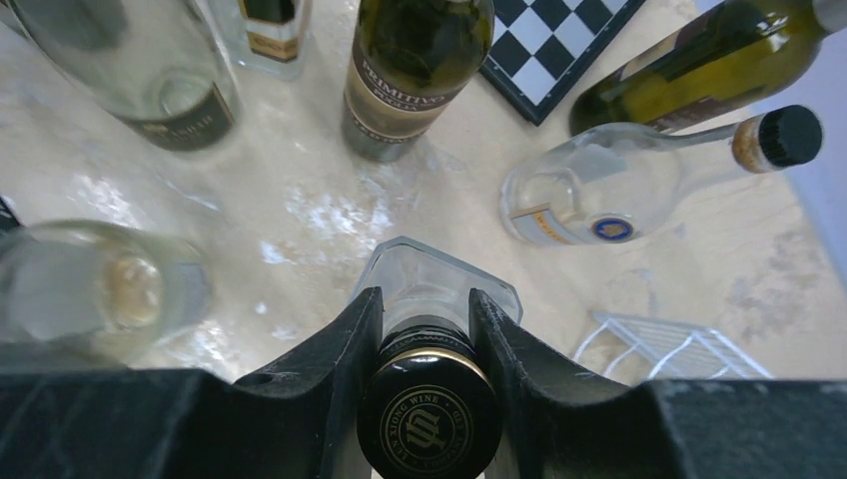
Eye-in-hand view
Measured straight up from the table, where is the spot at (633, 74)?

approximately 10.2 cm

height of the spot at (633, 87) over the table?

approximately 10.1 cm

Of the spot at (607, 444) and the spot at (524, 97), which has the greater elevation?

the spot at (607, 444)

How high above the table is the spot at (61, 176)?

approximately 0.0 cm

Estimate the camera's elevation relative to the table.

approximately 40.0 cm

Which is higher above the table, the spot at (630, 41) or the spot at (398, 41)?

the spot at (398, 41)

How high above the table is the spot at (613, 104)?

approximately 7.3 cm

